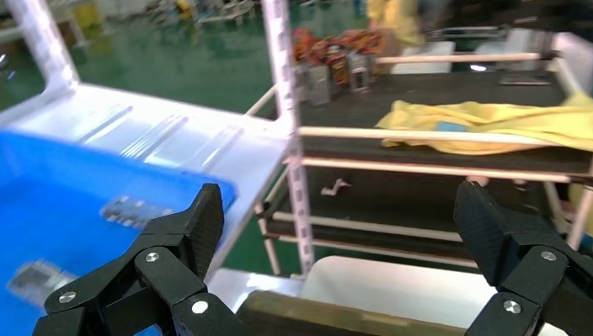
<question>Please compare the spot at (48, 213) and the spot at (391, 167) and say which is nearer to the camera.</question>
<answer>spot at (48, 213)</answer>
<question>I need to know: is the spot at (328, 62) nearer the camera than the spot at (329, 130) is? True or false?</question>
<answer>false</answer>
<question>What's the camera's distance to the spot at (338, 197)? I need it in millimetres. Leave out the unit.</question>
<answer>1497</answer>
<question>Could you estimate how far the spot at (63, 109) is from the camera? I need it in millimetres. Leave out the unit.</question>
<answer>766</answer>
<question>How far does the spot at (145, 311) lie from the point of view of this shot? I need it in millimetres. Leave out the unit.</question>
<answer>105</answer>
